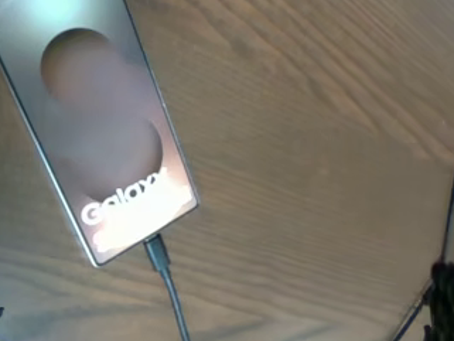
1. How far above or below the gripper's pointing line is the phone at (55,20) in the wrist camera image?
1.6cm up
2. How far does the TCP still need to travel forward to reach the level of the phone at (55,20)?
17.0cm
3. Which direction and how far sideways to align the fingertips with the phone at (55,20)?
8.5cm to the left
